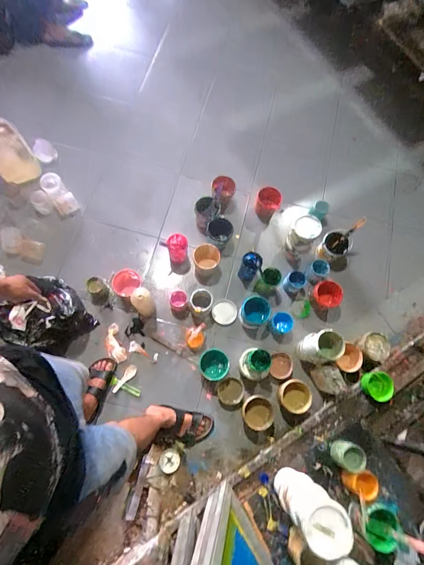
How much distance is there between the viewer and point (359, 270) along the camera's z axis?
60.47 inches

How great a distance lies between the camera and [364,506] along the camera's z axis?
40.55 inches

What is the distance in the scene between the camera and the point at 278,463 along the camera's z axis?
118.8 cm

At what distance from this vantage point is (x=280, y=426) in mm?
1274

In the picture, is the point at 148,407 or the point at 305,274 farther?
the point at 305,274

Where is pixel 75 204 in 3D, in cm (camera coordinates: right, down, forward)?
(-67.5, -38.6, 151.5)

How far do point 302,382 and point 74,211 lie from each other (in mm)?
1334

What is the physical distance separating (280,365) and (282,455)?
13.83 inches

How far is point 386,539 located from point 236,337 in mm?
838

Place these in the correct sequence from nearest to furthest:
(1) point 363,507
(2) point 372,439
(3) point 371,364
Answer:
(1) point 363,507 < (2) point 372,439 < (3) point 371,364

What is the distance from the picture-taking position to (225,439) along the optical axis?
1.284m

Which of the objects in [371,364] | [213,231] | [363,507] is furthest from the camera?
[213,231]

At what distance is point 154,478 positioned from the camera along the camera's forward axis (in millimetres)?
1241

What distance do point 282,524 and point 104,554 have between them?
0.654 m

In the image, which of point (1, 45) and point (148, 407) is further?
point (1, 45)

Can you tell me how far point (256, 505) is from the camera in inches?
44.22

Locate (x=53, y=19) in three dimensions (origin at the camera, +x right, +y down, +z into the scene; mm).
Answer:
(-919, -1524, 1777)

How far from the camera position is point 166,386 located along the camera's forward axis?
4.414 feet

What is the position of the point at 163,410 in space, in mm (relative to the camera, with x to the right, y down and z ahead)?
(-200, 532, 1278)

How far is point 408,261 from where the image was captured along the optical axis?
5.311ft

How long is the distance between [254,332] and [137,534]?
0.903m

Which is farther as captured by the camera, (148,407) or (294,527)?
(148,407)

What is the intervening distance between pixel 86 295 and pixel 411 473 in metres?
1.415
